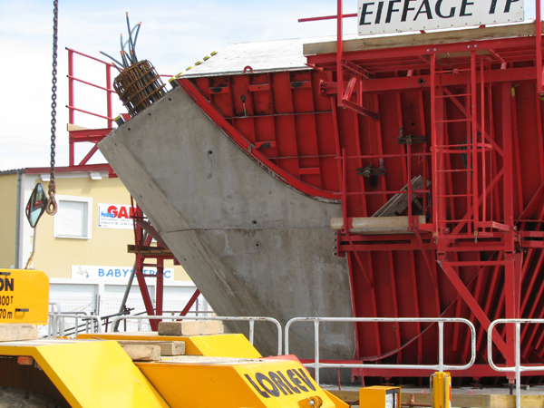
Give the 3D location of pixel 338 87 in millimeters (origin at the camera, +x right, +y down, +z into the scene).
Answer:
(908, -1588, 9102)

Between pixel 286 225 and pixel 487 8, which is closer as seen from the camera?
pixel 487 8

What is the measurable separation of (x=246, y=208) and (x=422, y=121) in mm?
3315

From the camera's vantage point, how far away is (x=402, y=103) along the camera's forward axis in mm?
10469

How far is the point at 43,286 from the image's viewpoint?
6121 millimetres

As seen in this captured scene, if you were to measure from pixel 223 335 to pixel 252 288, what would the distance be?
4919 millimetres

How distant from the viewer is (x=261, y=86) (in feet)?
36.8

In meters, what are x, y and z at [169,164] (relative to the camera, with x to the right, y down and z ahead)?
(-1.83, -0.70, 11.84)

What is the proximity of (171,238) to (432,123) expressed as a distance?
5442 mm

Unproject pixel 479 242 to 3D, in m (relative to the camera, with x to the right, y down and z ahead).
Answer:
(3.00, 0.56, 9.66)

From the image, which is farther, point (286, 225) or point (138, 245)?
point (138, 245)

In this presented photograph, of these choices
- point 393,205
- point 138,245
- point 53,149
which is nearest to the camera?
point 53,149

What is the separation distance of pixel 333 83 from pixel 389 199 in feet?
6.92

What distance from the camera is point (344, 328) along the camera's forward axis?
11008 millimetres

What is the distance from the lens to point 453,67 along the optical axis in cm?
953

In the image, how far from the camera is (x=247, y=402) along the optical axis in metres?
4.79

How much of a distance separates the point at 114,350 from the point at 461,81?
6613mm

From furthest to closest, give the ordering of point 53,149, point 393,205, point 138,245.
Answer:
point 138,245, point 393,205, point 53,149

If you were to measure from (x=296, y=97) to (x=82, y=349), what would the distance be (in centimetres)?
727

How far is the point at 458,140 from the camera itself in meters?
10.2

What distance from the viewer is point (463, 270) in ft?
34.0

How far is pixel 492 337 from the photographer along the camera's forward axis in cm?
919
